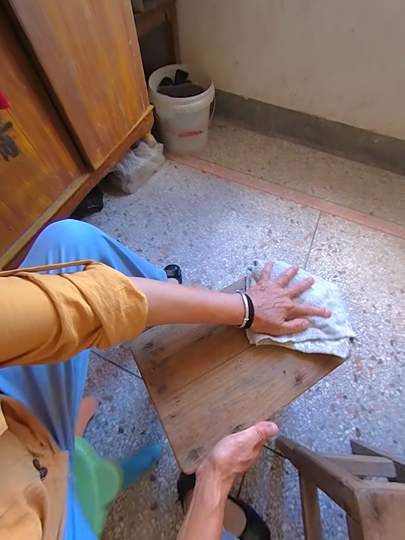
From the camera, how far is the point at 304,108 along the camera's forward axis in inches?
41.45

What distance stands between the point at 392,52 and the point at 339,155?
0.378 m

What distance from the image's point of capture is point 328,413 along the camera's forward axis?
638 millimetres

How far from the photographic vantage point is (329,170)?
43.39 inches

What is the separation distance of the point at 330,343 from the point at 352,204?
87.8 centimetres

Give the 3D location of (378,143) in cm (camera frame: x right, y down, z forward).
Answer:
(80.1, -57.6, 105.0)

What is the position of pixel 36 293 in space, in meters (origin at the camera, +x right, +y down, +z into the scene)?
(-0.156, 0.022, 0.217)

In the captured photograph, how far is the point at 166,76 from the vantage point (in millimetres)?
1049

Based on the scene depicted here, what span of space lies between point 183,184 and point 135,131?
279 mm

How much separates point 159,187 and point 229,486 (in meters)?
1.000

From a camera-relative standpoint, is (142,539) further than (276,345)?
Yes

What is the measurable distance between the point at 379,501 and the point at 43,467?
1.388 ft

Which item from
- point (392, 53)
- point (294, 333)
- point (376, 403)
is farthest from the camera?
point (392, 53)

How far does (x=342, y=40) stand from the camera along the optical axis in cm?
86.8

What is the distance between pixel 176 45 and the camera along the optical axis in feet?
3.202

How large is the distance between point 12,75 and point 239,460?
0.794 meters

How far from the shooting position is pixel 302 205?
0.994 metres

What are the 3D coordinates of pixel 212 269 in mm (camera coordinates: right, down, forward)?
(36, -3, 845)

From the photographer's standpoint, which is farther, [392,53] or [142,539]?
[392,53]

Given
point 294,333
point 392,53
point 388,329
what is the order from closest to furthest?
point 294,333 < point 388,329 < point 392,53

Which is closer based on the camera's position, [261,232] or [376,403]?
[376,403]

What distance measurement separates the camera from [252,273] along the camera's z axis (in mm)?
434

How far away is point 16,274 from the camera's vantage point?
22.4 cm
